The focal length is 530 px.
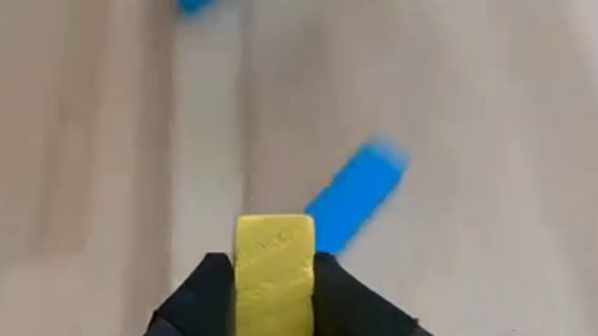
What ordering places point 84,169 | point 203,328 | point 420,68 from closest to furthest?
point 203,328 → point 84,169 → point 420,68

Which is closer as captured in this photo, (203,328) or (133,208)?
(203,328)

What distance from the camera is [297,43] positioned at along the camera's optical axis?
33.1cm

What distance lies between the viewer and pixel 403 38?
13.02 inches

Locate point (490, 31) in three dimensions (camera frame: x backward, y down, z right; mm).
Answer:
(-331, -80, 111)

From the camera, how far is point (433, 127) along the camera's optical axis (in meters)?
0.30

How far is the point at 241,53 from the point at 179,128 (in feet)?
0.21

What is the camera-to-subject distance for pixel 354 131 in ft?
0.99

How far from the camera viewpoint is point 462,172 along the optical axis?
0.29m

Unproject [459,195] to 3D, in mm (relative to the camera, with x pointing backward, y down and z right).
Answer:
(-282, 15, 80)

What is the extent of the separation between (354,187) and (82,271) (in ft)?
0.48

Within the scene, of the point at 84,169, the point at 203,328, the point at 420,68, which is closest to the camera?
the point at 203,328

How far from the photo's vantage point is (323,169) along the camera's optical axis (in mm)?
290

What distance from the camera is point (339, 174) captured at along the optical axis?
27.5 centimetres

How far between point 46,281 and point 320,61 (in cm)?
20.0

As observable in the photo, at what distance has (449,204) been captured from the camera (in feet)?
0.92

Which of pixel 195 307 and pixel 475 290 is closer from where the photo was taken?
pixel 195 307

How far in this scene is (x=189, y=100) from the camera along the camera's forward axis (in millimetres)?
313

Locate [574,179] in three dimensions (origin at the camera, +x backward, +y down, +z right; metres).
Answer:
(-0.285, 0.006, 0.136)

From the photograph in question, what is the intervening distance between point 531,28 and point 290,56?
0.14 m

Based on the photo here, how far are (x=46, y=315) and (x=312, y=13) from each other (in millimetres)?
237

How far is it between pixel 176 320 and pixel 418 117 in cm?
25.2
